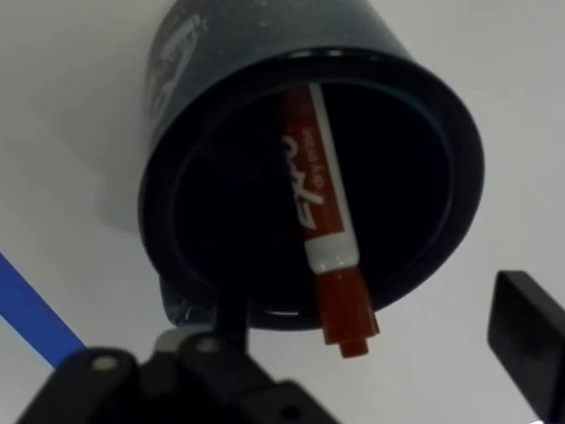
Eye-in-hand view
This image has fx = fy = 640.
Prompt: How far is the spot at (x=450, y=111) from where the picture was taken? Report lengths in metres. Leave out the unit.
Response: 0.174

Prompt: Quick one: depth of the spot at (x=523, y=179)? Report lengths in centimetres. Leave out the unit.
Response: 31.4

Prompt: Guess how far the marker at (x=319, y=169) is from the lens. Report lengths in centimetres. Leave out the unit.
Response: 20.4

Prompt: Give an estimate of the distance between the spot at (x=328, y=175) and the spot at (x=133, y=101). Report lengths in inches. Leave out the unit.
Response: 3.7

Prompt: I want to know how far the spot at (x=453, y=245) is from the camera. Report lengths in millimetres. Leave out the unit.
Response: 206

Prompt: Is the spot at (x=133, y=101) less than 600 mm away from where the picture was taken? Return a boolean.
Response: True

